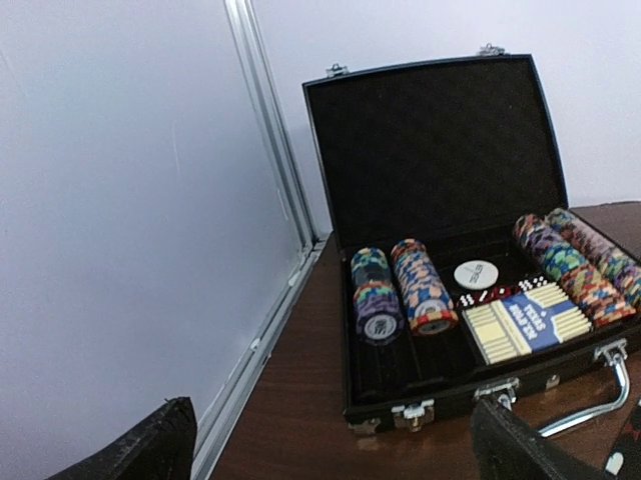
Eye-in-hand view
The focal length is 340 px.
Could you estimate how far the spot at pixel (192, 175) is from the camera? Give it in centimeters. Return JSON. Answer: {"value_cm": 32.0}
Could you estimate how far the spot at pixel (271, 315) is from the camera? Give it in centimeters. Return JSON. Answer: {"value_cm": 41.8}
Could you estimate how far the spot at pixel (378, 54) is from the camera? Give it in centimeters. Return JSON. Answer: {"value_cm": 40.3}
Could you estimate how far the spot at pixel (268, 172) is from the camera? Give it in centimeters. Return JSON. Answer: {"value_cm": 47.7}
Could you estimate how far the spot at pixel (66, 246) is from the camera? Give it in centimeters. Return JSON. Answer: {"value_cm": 18.3}
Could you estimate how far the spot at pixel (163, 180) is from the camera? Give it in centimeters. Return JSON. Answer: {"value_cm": 28.0}
